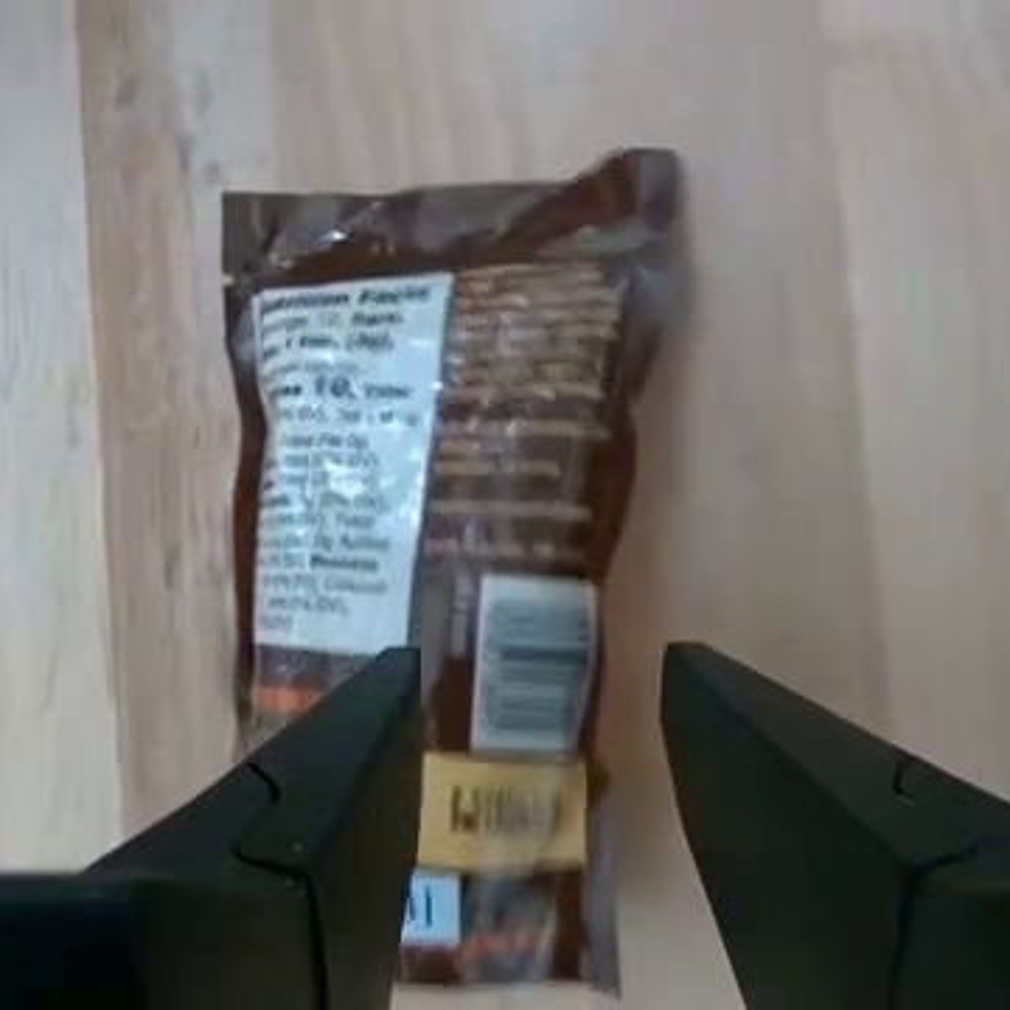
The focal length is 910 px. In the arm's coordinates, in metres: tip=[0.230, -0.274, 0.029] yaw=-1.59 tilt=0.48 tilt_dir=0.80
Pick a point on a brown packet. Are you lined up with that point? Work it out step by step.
Brown packet: at (447, 312)
Spot straight below the gripper: (573, 646)
Offset right in the image ≈ -0.022 m
Offset up in the image ≈ 0.050 m
Image right, in the arm's axes = (cos(yaw), sin(yaw)) = (cos(-1.59), sin(-1.59)) = (-0.019, -1.000)
Image up, in the arm's axes = (-sin(yaw), cos(yaw)) = (1.000, -0.019)
Move = offset right × image right + offset up × image up = -0.022 × (-0.019, -1.000) + 0.050 × (1.000, -0.019) = (0.050, 0.021) m
New position = tip + move = (0.230, -0.274) + (0.050, 0.021) = (0.280, -0.253) m
Distance to move = √(0.050² + 0.021²) = 0.054 m
Lined up (within 0.02 m)? 0.054 ≥ 0.02, so no
